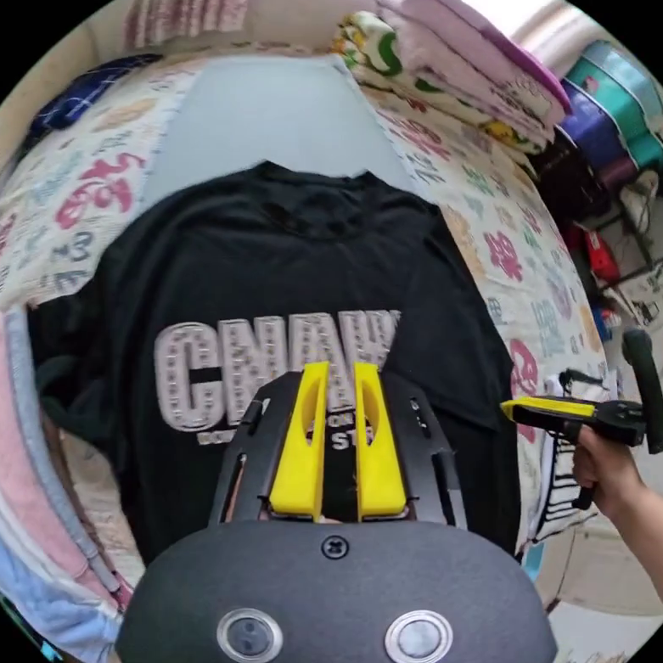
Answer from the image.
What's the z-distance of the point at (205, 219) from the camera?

29.5 cm from the camera.

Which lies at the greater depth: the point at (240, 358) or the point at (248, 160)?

My answer is the point at (248, 160).

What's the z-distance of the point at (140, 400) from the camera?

It's about 21.5 cm away.

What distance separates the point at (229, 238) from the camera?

It's about 29.8 cm away.

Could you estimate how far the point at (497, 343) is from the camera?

Estimated at 38.3 cm.

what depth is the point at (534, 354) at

That's 44.5 cm.

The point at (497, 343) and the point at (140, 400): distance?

~56.4 cm

